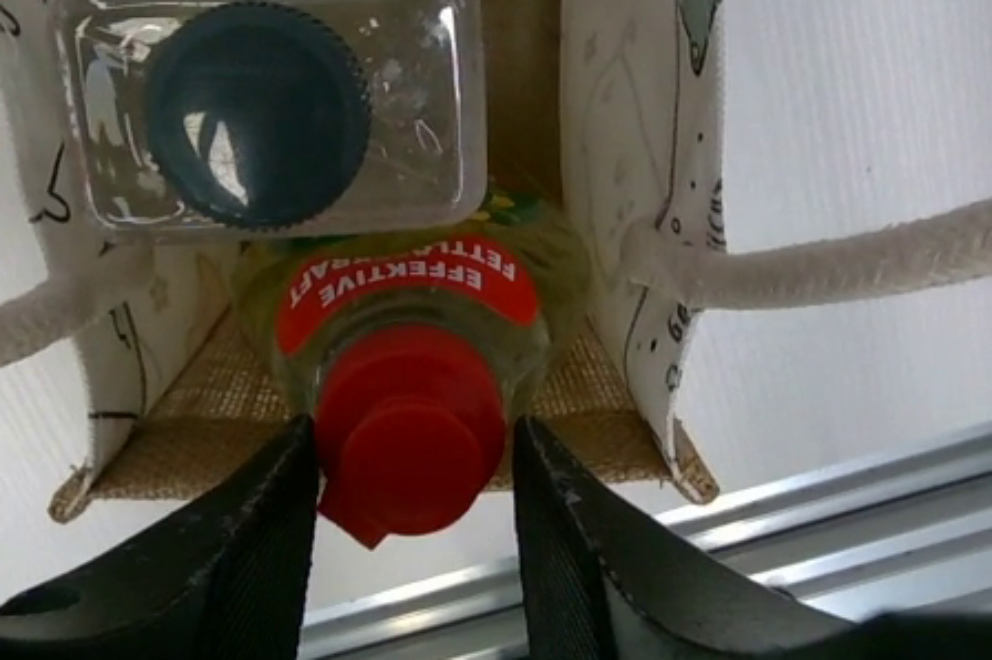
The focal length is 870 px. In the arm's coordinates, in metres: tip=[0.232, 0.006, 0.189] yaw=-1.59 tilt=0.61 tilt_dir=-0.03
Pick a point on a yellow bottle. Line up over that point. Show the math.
Yellow bottle: pixel (417, 342)
Going straight down, the gripper lands at: (412, 424)
Offset right in the image ≈ 0.001 m
Offset up in the image ≈ 0.015 m
Image right, in the arm's axes = (cos(yaw), sin(yaw)) = (cos(-1.59), sin(-1.59)) = (-0.019, -1.000)
Image up, in the arm's axes = (-sin(yaw), cos(yaw)) = (1.000, -0.019)
Move = offset right × image right + offset up × image up = 0.001 × (-0.019, -1.000) + 0.015 × (1.000, -0.019) = (0.015, -0.001) m
New position = tip + move = (0.232, 0.006) + (0.015, -0.001) = (0.247, 0.005) m
Distance to move = √(0.015² + (-0.001)²) = 0.015 m
Lined up before moving (within 0.02 m)? 0.015 < 0.02, so yes
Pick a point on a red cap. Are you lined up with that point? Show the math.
Red cap: pixel (412, 430)
Going straight down, the gripper lands at: (412, 424)
Offset right in the image ≈ 0.000 m
Offset up in the image ≈ 0.006 m
Image right, in the arm's axes = (cos(yaw), sin(yaw)) = (cos(-1.59), sin(-1.59)) = (-0.019, -1.000)
Image up, in the arm's axes = (-sin(yaw), cos(yaw)) = (1.000, -0.019)
Move = offset right × image right + offset up × image up = 0.000 × (-0.019, -1.000) + 0.006 × (1.000, -0.019) = (0.006, 0.000) m
New position = tip + move = (0.232, 0.006) + (0.006, 0.000) = (0.238, 0.006) m
Distance to move = √(0.006² + 0.000²) = 0.006 m
Lined up (within 0.02 m)? 0.006 < 0.02, so yes
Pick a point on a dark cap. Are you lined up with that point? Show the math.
Dark cap: pixel (253, 94)
Going straight down, the gripper lands at: (412, 424)
Offset right in the image ≈ -0.024 m
Offset up in the image ≈ 0.055 m
Image right, in the arm's axes = (cos(yaw), sin(yaw)) = (cos(-1.59), sin(-1.59)) = (-0.019, -1.000)
Image up, in the arm's axes = (-sin(yaw), cos(yaw)) = (1.000, -0.019)
Move = offset right × image right + offset up × image up = -0.024 × (-0.019, -1.000) + 0.055 × (1.000, -0.019) = (0.055, 0.023) m
New position = tip + move = (0.232, 0.006) + (0.055, 0.023) = (0.287, 0.029) m
Distance to move = √(0.055² + 0.023²) = 0.060 m
Lined up (within 0.02 m)? 0.060 ≥ 0.02, so no
